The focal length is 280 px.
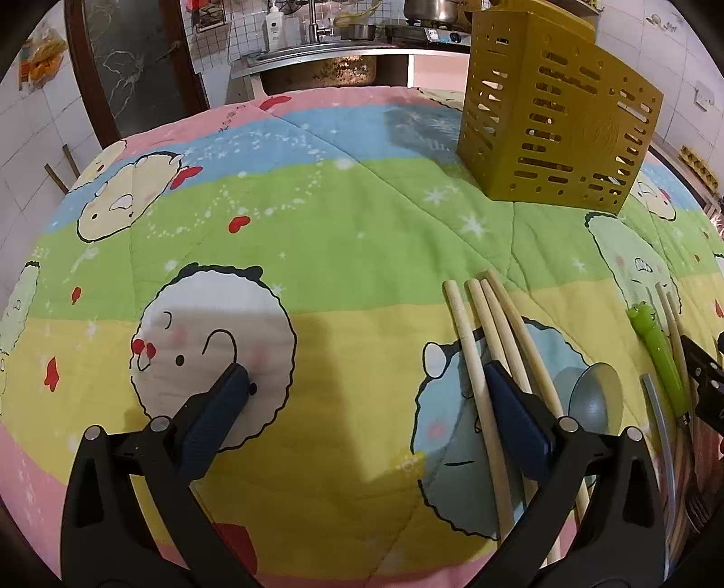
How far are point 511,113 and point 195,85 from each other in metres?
1.504

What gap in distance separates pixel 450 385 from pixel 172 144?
368mm

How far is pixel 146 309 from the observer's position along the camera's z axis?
12.3 cm

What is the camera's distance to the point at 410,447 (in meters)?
0.090

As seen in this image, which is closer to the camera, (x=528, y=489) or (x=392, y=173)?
(x=528, y=489)

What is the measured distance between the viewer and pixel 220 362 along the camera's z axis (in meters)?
0.109

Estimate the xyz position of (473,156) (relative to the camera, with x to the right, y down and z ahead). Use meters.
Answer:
(0.083, -0.097, 0.179)

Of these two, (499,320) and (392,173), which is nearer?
(499,320)

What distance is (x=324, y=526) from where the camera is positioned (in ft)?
0.236

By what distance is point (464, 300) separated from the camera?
0.123m

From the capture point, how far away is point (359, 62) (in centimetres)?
76.8

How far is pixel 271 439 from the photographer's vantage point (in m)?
0.091

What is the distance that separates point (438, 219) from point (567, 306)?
88 mm

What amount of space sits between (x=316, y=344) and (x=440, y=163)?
0.158 m

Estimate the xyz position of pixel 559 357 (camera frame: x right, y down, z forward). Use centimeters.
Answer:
(9.2, 3.2, 10.3)

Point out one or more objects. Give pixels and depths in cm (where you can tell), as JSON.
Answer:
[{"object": "yellow slotted holder", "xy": [556, 131], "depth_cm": 12.3}, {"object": "green frog-handled utensil", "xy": [656, 348]}, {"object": "metal spoon", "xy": [593, 393]}, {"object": "colourful quilted cloth", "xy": [343, 253], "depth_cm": 14.1}]

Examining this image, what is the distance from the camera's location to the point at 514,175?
154mm
